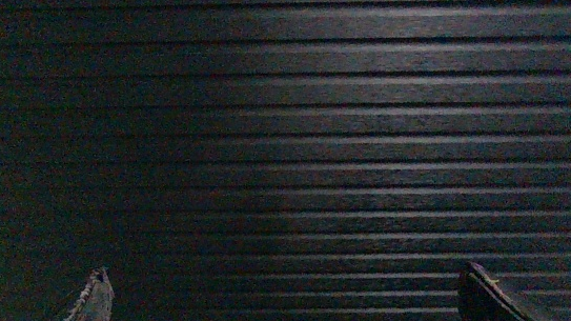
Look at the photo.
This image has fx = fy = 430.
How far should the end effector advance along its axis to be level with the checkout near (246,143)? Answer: 8.3 in
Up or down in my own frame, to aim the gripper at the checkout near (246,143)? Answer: down
